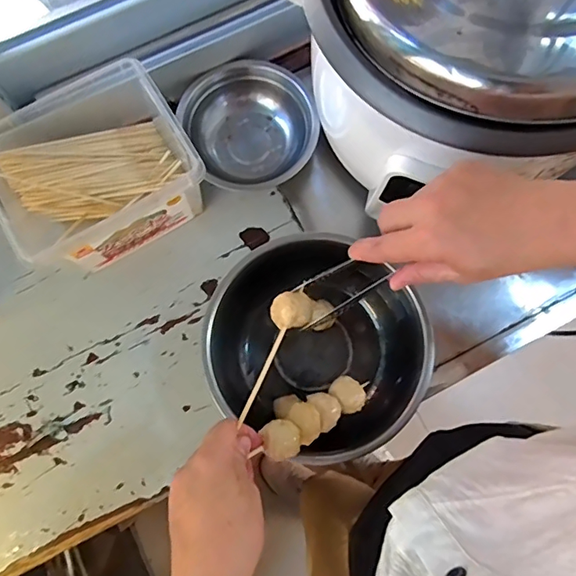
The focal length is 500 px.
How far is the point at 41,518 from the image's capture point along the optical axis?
53.4 centimetres

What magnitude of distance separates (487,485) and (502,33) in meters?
0.300

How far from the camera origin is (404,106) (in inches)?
14.59

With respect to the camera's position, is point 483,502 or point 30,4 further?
point 30,4

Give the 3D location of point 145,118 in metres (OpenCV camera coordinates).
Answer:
(-0.174, -0.206, 0.601)

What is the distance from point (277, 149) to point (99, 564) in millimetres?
1095

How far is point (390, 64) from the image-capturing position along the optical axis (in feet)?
1.192

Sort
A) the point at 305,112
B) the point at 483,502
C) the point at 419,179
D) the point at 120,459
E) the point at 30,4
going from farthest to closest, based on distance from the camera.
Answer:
the point at 30,4 > the point at 305,112 > the point at 120,459 > the point at 419,179 > the point at 483,502

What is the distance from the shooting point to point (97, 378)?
56.4 cm

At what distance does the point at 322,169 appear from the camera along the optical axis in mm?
675

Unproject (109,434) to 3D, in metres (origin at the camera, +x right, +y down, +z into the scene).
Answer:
(-0.199, 0.163, 0.551)

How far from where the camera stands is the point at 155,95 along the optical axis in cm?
50.9

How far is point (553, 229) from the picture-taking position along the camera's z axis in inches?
12.24

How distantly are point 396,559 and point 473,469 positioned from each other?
79 millimetres

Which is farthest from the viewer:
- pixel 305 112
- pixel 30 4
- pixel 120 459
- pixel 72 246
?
pixel 30 4

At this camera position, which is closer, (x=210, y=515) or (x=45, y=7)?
(x=210, y=515)

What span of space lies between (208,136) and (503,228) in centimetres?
39.7

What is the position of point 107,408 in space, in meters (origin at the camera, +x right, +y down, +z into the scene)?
(-0.203, 0.136, 0.558)

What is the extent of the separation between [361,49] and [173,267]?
32.7cm

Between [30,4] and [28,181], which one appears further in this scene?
[30,4]

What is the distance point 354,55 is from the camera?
1.232 feet

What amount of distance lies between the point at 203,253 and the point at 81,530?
33.0 centimetres

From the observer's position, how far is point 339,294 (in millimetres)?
577
